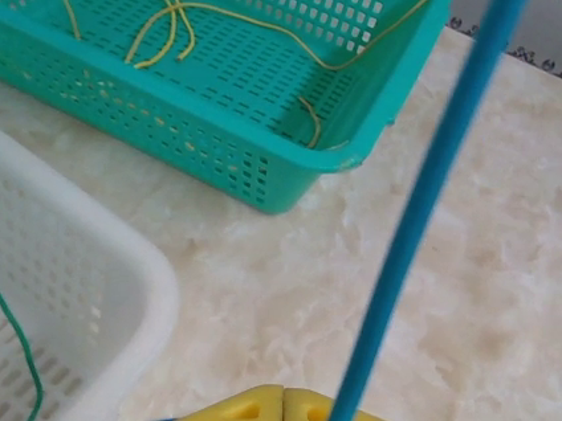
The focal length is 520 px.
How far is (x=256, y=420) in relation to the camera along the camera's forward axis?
7.8cm

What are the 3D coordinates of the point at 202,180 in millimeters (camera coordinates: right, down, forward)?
(-57, -21, 379)

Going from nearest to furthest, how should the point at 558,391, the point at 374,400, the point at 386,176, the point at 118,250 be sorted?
the point at 118,250, the point at 374,400, the point at 558,391, the point at 386,176

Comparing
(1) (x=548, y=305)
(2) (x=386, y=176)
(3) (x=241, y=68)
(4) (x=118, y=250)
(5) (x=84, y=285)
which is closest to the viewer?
(4) (x=118, y=250)

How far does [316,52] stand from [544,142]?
8.85 inches

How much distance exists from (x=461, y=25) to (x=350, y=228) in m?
0.382

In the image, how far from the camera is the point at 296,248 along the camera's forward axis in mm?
365

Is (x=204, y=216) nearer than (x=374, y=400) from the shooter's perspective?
No

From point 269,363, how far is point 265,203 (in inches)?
4.23

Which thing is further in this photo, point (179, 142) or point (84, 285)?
point (179, 142)

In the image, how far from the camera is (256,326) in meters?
0.326

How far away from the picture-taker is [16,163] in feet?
0.784

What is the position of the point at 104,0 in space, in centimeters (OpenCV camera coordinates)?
(-16.4, -19.5, 48.6)

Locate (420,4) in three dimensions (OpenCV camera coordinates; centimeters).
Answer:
(10.8, -15.8, 40.3)

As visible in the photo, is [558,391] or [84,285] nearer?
[84,285]

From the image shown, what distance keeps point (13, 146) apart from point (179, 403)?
0.162m

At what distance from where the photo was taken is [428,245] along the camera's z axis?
38.5cm

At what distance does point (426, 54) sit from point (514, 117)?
19.0cm

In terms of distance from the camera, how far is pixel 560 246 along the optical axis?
0.405m

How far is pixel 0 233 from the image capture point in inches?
10.78

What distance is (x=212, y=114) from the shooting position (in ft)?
0.915

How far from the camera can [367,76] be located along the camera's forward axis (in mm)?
461

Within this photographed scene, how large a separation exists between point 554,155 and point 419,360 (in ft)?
0.838
